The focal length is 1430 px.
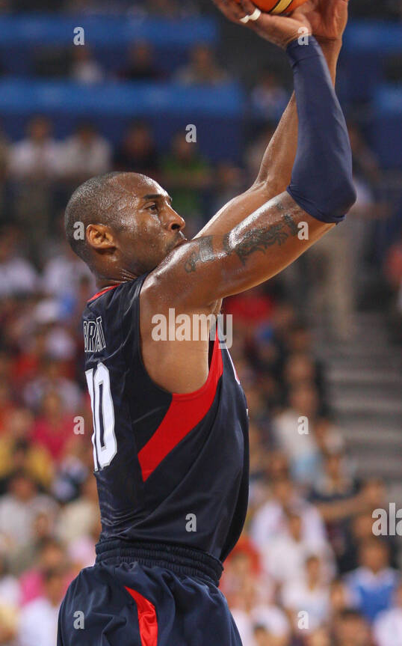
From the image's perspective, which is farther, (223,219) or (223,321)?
(223,321)

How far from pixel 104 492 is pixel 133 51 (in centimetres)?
1113

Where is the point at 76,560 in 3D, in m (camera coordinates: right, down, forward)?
(-0.88, 1.67, 10.02)

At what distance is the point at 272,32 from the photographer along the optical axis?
420 cm

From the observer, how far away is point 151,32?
1540 cm

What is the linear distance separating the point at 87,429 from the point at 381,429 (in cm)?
309

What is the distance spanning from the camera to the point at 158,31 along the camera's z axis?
50.7 feet

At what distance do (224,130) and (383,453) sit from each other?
386 cm

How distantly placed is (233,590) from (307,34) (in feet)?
20.7

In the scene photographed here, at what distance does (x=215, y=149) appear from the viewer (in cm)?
1454

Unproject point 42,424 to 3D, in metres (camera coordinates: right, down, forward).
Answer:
(-1.25, 0.80, 11.31)

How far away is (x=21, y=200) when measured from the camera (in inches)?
525

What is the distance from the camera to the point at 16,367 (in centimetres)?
1198

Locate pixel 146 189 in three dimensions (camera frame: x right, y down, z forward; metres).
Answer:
(-0.17, -0.41, 4.38)

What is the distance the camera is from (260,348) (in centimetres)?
1221

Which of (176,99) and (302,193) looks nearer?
(302,193)

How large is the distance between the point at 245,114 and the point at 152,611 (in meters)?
10.9

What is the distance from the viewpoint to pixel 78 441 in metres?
11.0

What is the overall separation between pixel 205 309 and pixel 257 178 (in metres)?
0.89

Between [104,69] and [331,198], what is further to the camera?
[104,69]

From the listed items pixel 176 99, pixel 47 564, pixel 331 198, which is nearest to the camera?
pixel 331 198

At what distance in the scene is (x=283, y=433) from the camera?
11.5 m

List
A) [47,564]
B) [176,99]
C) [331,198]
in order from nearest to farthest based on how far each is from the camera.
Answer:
[331,198], [47,564], [176,99]
